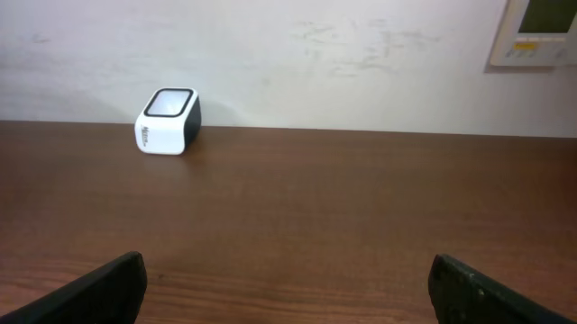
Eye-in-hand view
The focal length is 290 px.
(1) Can you tell me whether pixel [442, 157] or pixel [128, 267] is closer to the camera?
Solution: pixel [128, 267]
(2) Guess how far pixel [357, 214] is from the lens. Measure in centimeters.
Solution: It's about 38.2 cm away.
(3) Identify whichever of pixel [160, 66] and pixel [151, 184] lies farther from the camera.
Solution: It would be pixel [160, 66].
(4) Between pixel [442, 157] and pixel [160, 66], what's the distance in centimeters?
Solution: Estimated: 56.3 cm.
(5) What distance separates pixel [148, 34] from the camera in centimeters?
Solution: That's 55.7 cm.
